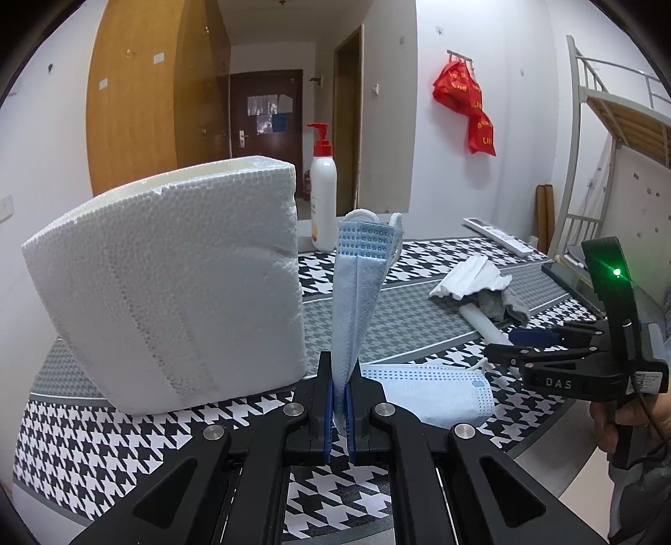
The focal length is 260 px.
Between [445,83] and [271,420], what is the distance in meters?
1.552

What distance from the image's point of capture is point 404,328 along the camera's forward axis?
256mm

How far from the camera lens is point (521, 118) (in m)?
1.214

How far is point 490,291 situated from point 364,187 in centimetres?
190.2

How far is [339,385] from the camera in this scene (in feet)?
0.315

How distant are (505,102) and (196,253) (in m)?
2.040

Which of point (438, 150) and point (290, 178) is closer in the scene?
point (290, 178)

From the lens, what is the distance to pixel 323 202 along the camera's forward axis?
1.168 ft

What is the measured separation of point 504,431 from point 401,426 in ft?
0.505

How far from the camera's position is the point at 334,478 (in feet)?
0.437

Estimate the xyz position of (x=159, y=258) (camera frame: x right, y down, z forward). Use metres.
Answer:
(-0.088, -0.017, 0.105)

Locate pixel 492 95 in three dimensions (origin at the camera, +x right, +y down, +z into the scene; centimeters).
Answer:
(101.8, -128.5, 108.7)

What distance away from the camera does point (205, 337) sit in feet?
0.458

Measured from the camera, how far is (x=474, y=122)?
3.733 ft

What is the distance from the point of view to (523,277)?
1.152 feet

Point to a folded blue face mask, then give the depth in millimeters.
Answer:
[357,294], 90 millimeters

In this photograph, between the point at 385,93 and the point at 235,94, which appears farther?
the point at 235,94

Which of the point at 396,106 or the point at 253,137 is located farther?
the point at 253,137

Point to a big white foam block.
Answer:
[168, 285]
